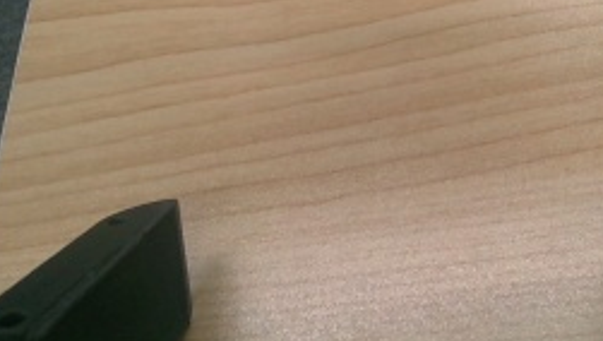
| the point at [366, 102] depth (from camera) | 12 cm. |
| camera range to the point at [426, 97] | 12 cm. |
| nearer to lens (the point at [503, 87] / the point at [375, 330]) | The point at [375, 330]. |
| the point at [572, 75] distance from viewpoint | 12 cm. |
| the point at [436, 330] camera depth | 9 cm. |
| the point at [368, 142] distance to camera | 12 cm. |
